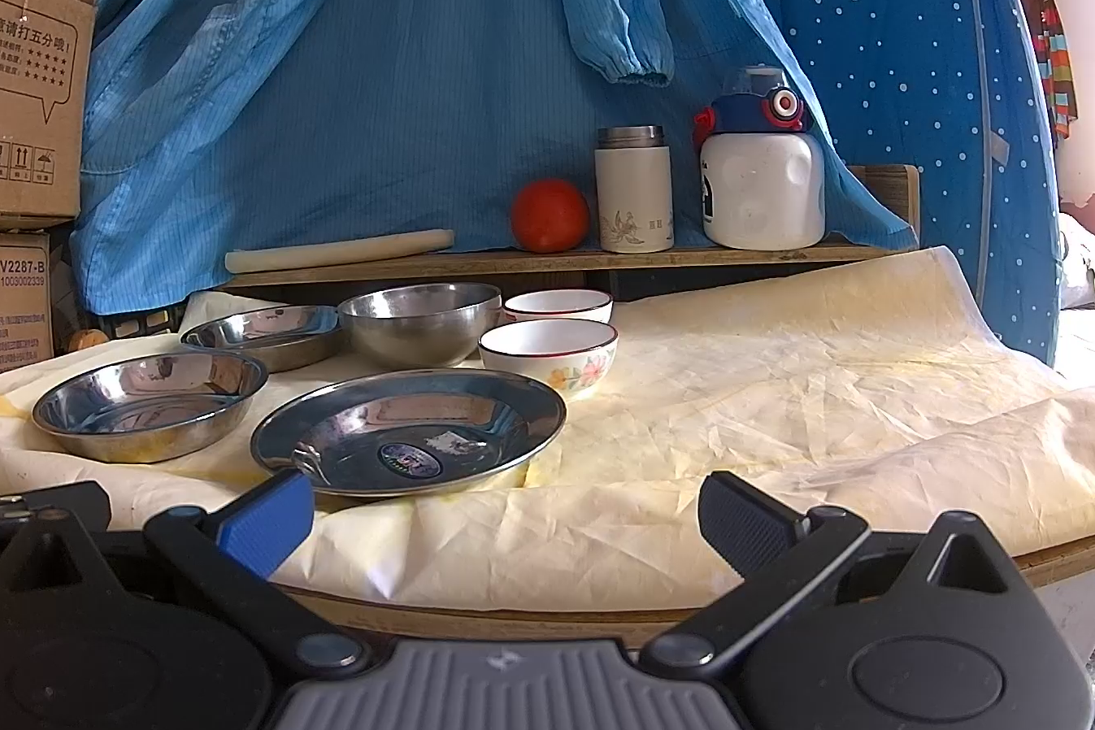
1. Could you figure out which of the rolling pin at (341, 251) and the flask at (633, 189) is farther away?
I think the rolling pin.
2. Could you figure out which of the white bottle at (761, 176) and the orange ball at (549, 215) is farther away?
I think the orange ball.
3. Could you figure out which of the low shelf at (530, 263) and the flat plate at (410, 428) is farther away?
I think the low shelf.
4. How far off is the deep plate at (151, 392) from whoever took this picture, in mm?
About 379 millimeters.
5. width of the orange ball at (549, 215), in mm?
Something like 72 millimeters.
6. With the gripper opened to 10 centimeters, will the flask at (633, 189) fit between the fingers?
Yep.
